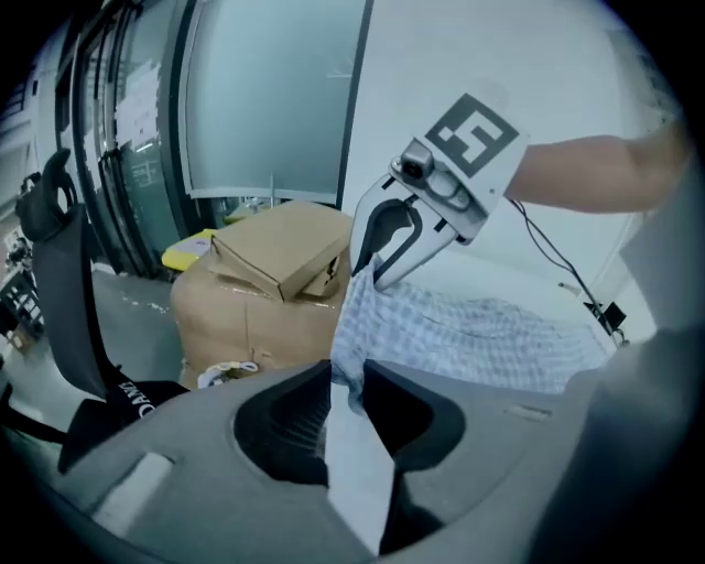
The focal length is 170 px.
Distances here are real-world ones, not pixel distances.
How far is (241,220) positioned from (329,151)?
0.576 meters

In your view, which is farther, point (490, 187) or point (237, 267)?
point (237, 267)

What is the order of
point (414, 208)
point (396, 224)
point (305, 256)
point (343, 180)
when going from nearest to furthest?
point (414, 208) < point (396, 224) < point (305, 256) < point (343, 180)

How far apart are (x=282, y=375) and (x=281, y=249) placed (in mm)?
235

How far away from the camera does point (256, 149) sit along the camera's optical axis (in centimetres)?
60.2

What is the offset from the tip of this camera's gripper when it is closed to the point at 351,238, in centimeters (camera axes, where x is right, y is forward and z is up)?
(-0.7, 6.5, 9.8)

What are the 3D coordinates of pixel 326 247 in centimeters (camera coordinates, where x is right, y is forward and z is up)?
(-4.5, 30.5, 6.2)

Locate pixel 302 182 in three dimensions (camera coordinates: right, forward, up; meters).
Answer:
(-0.234, 0.722, 0.476)

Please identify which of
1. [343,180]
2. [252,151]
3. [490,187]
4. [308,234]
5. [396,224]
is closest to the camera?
[490,187]

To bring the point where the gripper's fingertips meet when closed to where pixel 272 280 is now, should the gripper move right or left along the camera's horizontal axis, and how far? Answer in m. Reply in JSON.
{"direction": "left", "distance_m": 0.120}

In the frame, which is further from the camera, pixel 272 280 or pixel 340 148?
pixel 340 148

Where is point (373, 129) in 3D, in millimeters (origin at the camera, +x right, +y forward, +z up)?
(58, 325, 373)

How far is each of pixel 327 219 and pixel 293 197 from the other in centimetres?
51.0

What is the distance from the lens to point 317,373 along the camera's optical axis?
91 millimetres

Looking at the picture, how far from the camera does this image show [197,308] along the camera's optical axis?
0.958 ft

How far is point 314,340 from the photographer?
0.321 meters

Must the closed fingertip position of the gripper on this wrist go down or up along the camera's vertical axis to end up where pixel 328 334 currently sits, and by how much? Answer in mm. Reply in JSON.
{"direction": "down", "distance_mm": 54}

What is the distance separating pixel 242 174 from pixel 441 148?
3.113 ft

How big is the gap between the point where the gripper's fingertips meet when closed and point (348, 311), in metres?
0.040

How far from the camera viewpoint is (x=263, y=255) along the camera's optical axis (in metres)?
0.256

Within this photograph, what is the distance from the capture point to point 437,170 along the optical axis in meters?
0.116

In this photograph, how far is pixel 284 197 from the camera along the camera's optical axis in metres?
0.749

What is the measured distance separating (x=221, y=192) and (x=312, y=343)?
0.959 metres

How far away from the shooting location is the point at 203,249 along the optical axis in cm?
55.6

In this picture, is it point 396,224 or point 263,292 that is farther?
point 263,292

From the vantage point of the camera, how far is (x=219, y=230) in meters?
0.272

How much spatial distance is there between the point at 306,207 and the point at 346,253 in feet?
0.547
